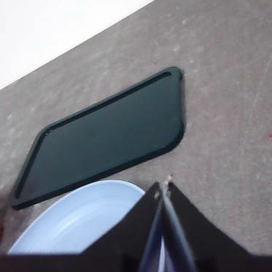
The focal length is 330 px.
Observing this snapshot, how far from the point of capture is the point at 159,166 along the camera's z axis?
1.178ft

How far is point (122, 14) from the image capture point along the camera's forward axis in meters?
0.790

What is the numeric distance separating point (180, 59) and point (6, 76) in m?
0.618

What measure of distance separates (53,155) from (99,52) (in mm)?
304

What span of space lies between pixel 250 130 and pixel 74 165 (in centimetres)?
23.8

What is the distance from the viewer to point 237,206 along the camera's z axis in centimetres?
27.0

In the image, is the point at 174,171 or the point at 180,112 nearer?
the point at 174,171

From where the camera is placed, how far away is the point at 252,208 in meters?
0.261

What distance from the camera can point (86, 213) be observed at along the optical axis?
36.7 centimetres

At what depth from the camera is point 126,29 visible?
732mm

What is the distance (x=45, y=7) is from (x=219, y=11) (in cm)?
45.2

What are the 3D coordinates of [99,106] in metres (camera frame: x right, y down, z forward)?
(-0.057, -0.046, 0.522)

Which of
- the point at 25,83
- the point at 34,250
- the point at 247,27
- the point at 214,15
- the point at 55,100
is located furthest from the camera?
the point at 25,83

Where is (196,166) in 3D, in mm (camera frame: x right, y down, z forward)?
(60, 31, 327)

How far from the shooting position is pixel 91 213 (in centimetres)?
36.3

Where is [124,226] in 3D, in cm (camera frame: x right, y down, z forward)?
(-0.3, 2.5, 9.3)

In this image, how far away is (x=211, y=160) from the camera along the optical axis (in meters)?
0.321

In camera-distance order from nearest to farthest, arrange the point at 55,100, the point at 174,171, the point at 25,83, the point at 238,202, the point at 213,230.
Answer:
the point at 213,230, the point at 238,202, the point at 174,171, the point at 55,100, the point at 25,83

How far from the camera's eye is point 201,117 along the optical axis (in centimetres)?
37.3

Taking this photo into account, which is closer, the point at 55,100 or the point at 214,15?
the point at 214,15

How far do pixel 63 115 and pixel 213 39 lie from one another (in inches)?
11.36

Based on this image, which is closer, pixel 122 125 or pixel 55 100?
pixel 122 125

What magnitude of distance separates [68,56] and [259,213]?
2.248 ft
